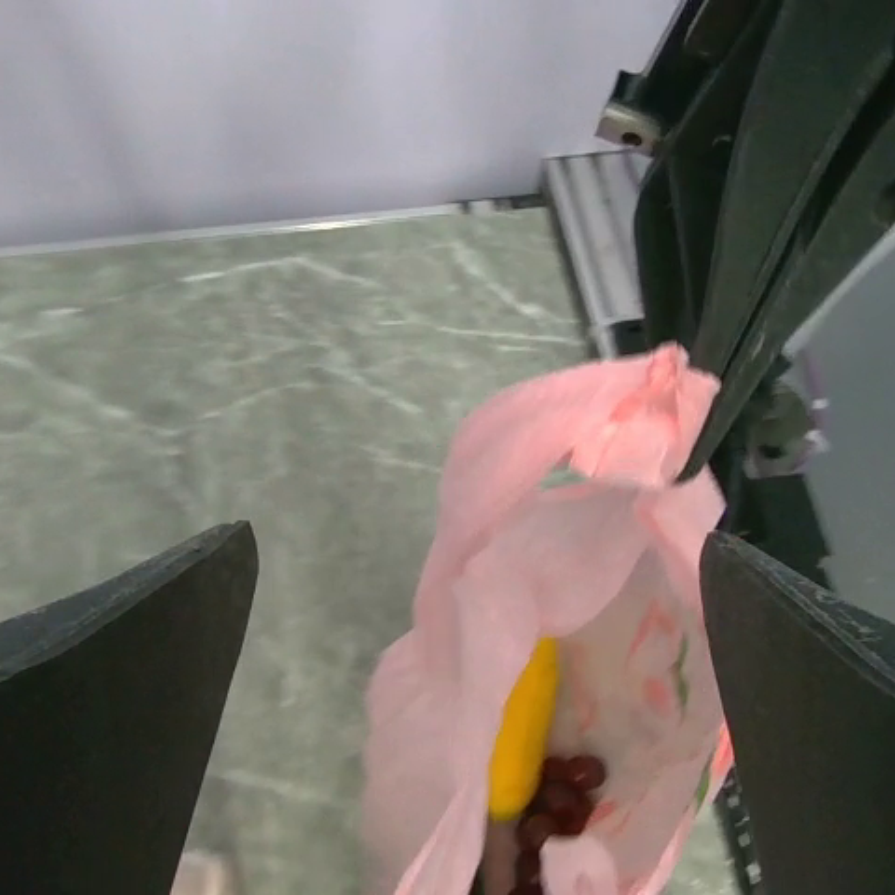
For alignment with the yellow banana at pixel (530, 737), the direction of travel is right.
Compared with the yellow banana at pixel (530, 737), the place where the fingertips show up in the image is higher.
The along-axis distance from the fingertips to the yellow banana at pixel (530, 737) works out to 8.2 centimetres.
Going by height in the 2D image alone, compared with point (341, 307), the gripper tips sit lower.
